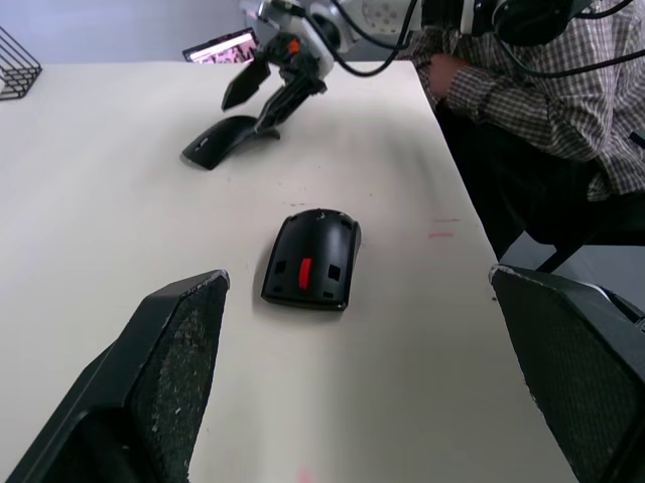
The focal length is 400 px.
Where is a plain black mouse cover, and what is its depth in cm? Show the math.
Location: (309, 269)
Edges: (273, 250), (353, 266)
Apparent size = sqrt((353 - 273)**2 + (266 - 250)**2) = 82 px
Physical size ~ 5.6 cm
Depth = focal length * physical size / apparent size = 400 * 5.6 / 82 = 27.3 cm
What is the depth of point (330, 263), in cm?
26.0
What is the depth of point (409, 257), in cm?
29.9
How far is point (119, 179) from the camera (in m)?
0.41
